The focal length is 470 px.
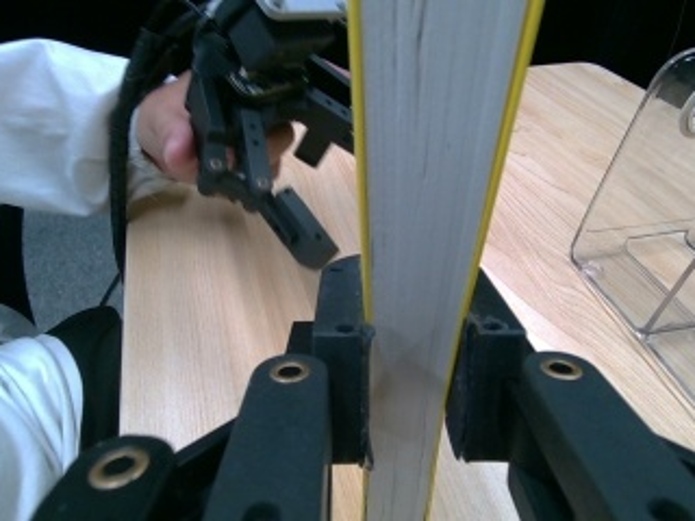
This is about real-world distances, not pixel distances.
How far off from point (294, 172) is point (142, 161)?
0.133 metres

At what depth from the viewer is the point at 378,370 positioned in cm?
8.1

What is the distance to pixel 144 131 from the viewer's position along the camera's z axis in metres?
0.284

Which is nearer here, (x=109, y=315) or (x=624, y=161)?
(x=624, y=161)

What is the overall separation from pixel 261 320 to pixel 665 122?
0.866 ft

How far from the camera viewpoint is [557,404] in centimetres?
6.2

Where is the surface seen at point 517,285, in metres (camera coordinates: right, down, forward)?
(0.115, 0.017, 0.313)

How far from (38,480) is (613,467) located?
294 millimetres

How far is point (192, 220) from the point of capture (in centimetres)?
35.6

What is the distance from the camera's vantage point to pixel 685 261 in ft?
1.105

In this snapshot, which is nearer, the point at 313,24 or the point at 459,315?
the point at 459,315

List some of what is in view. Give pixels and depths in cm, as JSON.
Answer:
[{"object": "pale page block", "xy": [428, 218], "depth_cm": 6.3}]

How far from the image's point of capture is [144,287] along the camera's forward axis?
30.3cm

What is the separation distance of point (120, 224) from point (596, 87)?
55.5cm

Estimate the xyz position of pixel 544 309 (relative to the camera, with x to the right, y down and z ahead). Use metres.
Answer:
(0.126, 0.031, 0.299)

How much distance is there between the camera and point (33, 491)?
24.8 centimetres

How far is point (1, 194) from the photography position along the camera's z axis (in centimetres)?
32.3

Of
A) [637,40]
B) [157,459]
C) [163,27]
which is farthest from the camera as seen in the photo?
[637,40]
